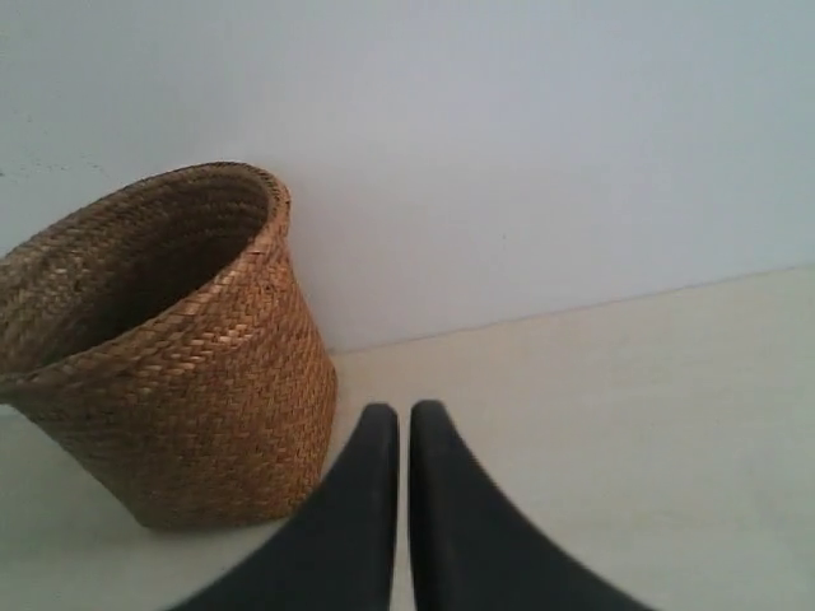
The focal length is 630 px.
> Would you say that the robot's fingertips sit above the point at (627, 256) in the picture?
nope
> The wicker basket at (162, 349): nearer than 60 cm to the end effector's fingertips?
yep
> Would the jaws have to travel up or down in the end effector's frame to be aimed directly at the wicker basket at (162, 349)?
down
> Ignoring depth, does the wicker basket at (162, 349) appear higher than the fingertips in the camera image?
yep
